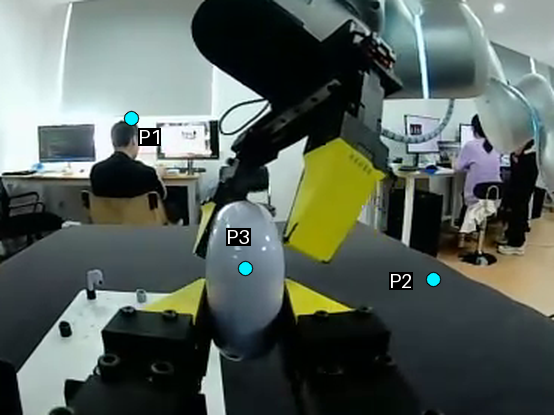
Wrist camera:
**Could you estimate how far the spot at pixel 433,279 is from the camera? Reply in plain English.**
The spot at pixel 433,279 has a depth from the camera of 0.38 metres.

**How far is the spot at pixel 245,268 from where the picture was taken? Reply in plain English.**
The spot at pixel 245,268 is at a depth of 0.10 metres.

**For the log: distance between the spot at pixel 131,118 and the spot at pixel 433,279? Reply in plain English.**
Straight-line distance, the spot at pixel 131,118 to the spot at pixel 433,279: 2.85 metres.

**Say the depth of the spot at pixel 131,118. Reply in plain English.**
The z-distance from the camera to the spot at pixel 131,118 is 2.60 metres.

